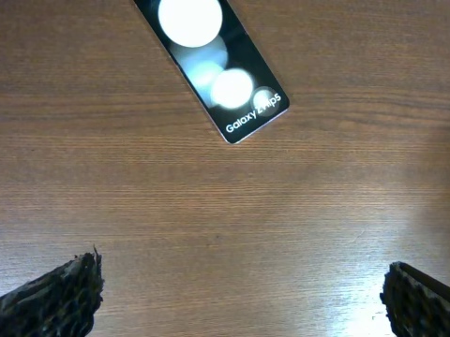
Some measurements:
Up or down from the gripper's aim in the wrist cam: how far to the phone at (211,65)?
Options: 1.4 inches down | 1.4 inches up
1.4 inches up

do i go right to grab the phone at (211,65)?
Options: No | Yes
No

